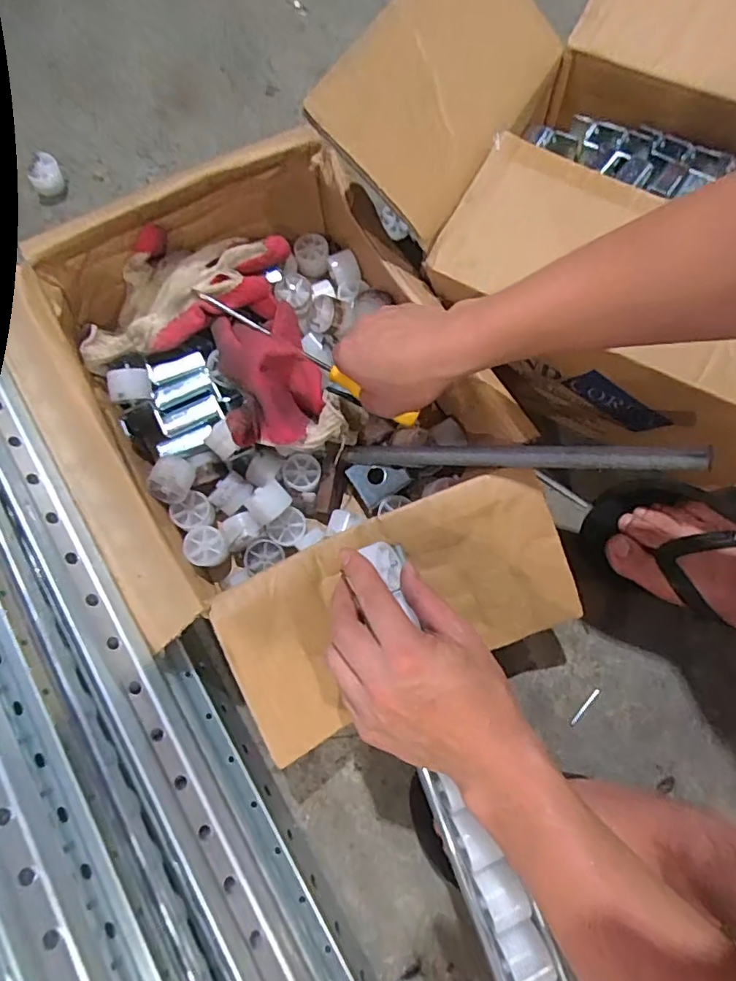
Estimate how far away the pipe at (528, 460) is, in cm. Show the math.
Endpoints: (347, 453), (711, 460)
Physical span ~ 27.7 cm
Span in the image = sqrt((711 - 347)**2 + (460 - 453)**2) = 364 px
Focal length ~ 550 px
Distance from the camera = focal length * physical span / span in the image = 550 * 27.7 / 364 = 41.9 cm
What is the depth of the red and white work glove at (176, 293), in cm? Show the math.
Endpoints: (99, 376), (277, 235)
Physical span ~ 20.7 cm
Span in the image = sqrt((277 - 99)**2 + (376 - 235)**2) = 227 px
Distance from the camera = focal length * physical span / span in the image = 550 * 20.7 / 227 = 50.2 cm
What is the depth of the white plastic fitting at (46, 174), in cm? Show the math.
Endpoints: (37, 152), (58, 195)
Physical span ~ 5.3 cm
Span in the image = sqrt((58 - 37)**2 + (195 - 152)**2) = 48 px
Distance from the camera = focal length * physical span / span in the image = 550 * 5.3 / 48 = 60.7 cm
